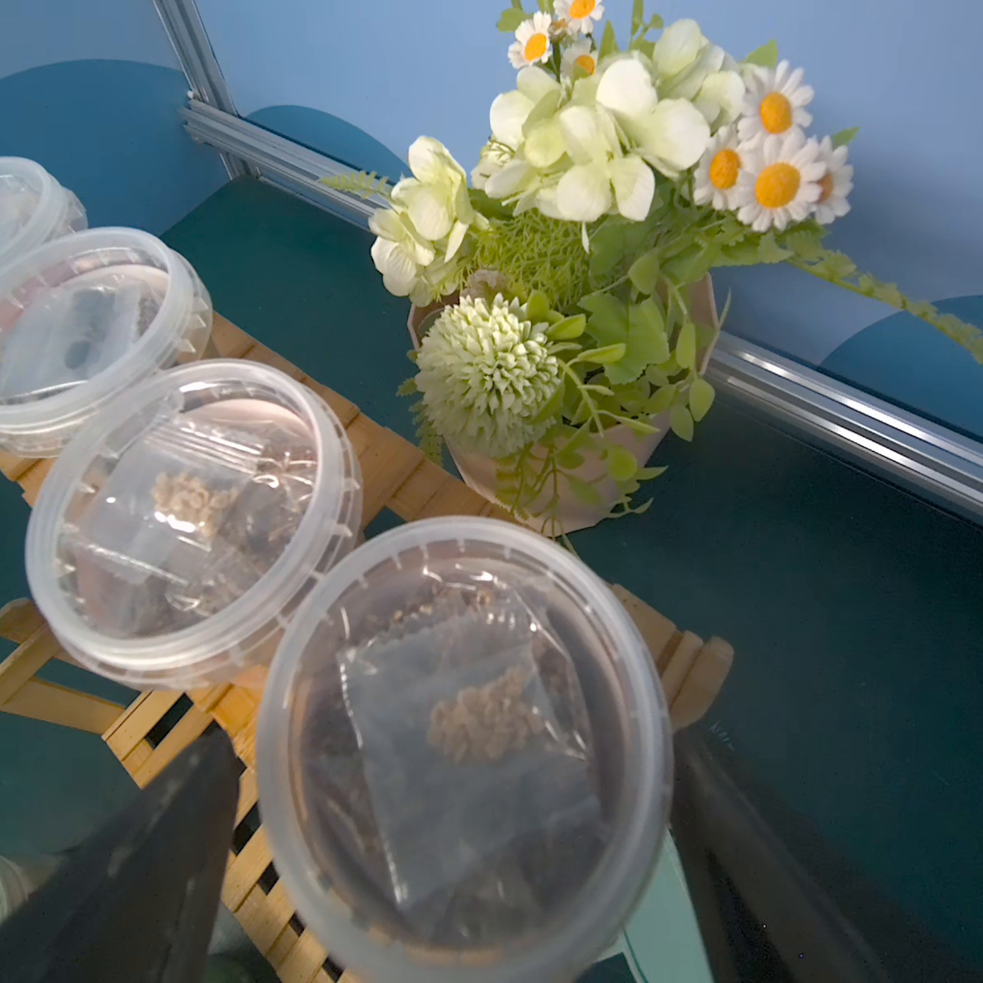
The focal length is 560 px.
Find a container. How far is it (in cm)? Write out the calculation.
Location: (467, 750)
Edges: (257, 750), (671, 750)
Apparent size = 671 - 257 = 414 px
Actual size: about 6.8 cm
Depth = focal length * actual size / apparent size = 560 * 6.8 / 414 = 9.2 cm
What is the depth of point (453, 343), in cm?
22.5
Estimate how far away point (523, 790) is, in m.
0.09
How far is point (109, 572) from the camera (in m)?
0.12
